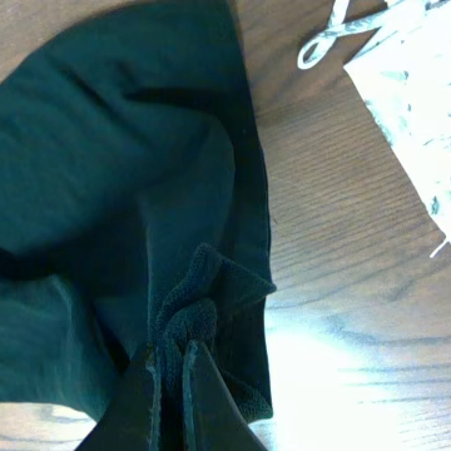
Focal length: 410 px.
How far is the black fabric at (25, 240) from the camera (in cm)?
40.6
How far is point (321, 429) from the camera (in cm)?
36.1
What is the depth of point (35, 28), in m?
0.377
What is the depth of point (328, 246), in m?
0.339
